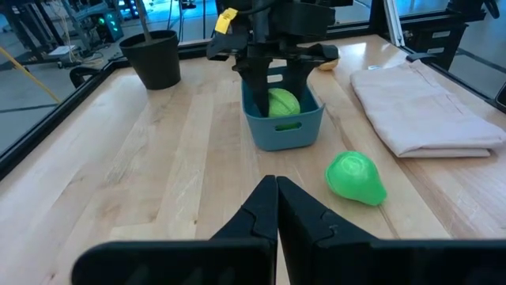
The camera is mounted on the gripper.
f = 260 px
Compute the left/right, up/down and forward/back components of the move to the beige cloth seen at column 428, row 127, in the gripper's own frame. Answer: 21.1 cm to the right; 3.4 cm down; 21.8 cm forward.
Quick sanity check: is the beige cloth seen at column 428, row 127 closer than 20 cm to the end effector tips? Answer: No.
